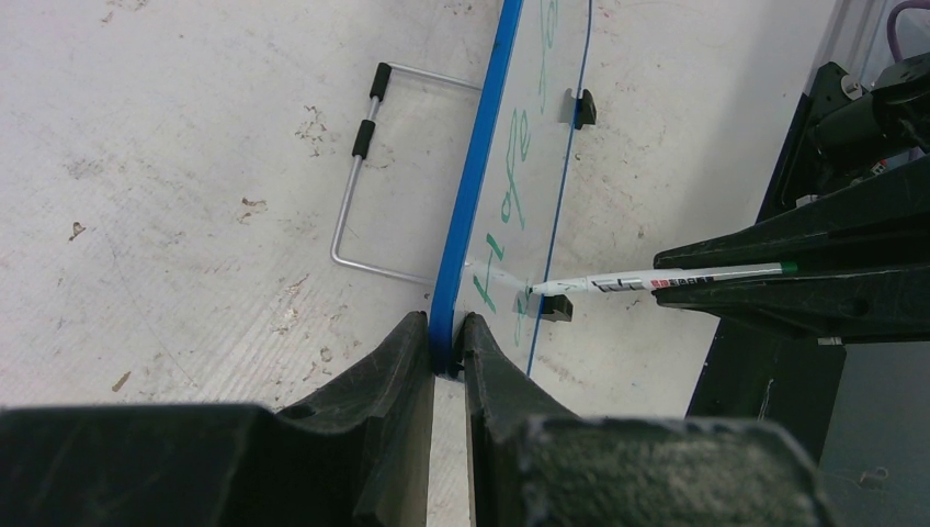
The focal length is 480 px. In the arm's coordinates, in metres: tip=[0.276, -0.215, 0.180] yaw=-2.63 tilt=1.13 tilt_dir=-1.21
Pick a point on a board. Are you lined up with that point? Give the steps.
Board: pixel (508, 200)
Going straight down, the gripper lands at: (446, 323)
Offset right in the image ~ 0.025 m
Offset up in the image ~ 0.047 m
Image right, in the arm's axes = (cos(yaw), sin(yaw)) = (cos(-2.63), sin(-2.63)) = (-0.872, -0.490)
Image up, in the arm's axes = (-sin(yaw), cos(yaw)) = (0.490, -0.872)
Move = offset right * image right + offset up * image up = 0.025 * (-0.872, -0.490) + 0.047 * (0.490, -0.872) = (0.001, -0.053) m
Goal = tip + move = (0.276, -0.215) + (0.001, -0.053) = (0.277, -0.268) m
Distance to move = sqrt(0.001**2 + (-0.053)**2) = 0.053 m
Lined up (within 0.02 m)? 0.053 >= 0.02, so no
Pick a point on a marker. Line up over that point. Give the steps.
Marker: pixel (654, 279)
Going straight down, the gripper lands at: (446, 323)
Offset right in the image ~ 0.127 m
Offset up in the image ~ 0.034 m
Image right, in the arm's axes = (cos(yaw), sin(yaw)) = (cos(-2.63), sin(-2.63)) = (-0.872, -0.490)
Image up, in the arm's axes = (-sin(yaw), cos(yaw)) = (0.490, -0.872)
Move = offset right * image right + offset up * image up = 0.127 * (-0.872, -0.490) + 0.034 * (0.490, -0.872) = (-0.094, -0.092) m
Goal = tip + move = (0.276, -0.215) + (-0.094, -0.092) = (0.182, -0.307) m
Distance to move = sqrt((-0.094)**2 + (-0.092)**2) = 0.132 m
Lined up to begin with (within 0.02 m)? 0.132 >= 0.02, so no
